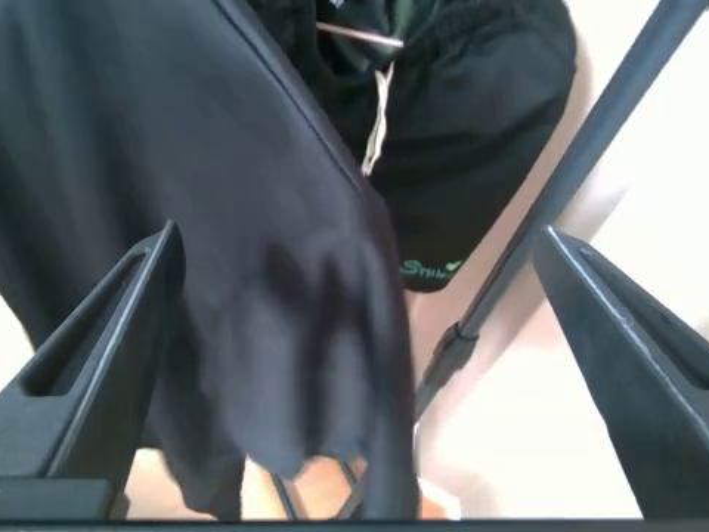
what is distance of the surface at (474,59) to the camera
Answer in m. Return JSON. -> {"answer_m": 0.448}
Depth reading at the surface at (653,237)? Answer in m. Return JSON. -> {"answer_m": 0.524}
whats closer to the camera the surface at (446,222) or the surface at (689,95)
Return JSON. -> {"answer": "surface at (689,95)"}
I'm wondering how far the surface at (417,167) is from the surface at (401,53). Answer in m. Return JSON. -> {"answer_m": 0.128}
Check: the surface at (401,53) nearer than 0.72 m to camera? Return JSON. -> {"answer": true}
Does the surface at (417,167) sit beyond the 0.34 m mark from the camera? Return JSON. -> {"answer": true}
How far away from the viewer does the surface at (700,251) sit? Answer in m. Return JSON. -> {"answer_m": 0.488}
